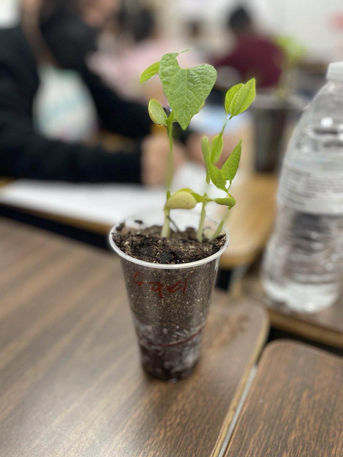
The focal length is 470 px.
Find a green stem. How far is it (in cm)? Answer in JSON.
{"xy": [168, 178], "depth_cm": 37.3}
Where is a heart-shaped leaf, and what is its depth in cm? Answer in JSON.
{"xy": [185, 87], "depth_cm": 31.5}
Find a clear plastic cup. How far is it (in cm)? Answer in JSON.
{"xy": [169, 300], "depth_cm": 35.6}
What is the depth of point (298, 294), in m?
0.557
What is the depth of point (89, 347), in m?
0.440
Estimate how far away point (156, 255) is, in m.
0.350
